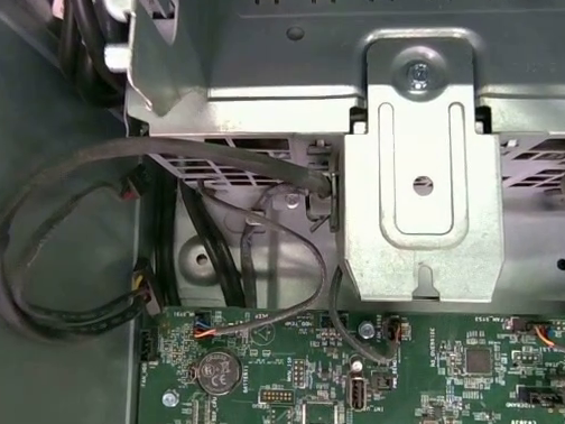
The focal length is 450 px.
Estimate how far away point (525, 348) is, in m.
0.206
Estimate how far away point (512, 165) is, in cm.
17.5
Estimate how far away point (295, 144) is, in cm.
15.2
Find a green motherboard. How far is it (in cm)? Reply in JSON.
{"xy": [478, 406], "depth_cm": 20.4}
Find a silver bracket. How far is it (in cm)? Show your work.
Pixel: (423, 174)
Edges: (423, 37), (423, 277)
Size in pixels = 277 - 37 = 240 px
True size ≈ 7.6 cm
Distance from the camera = focal length * true size / size in pixels = 450 * 7.6 / 240 = 14.2 cm
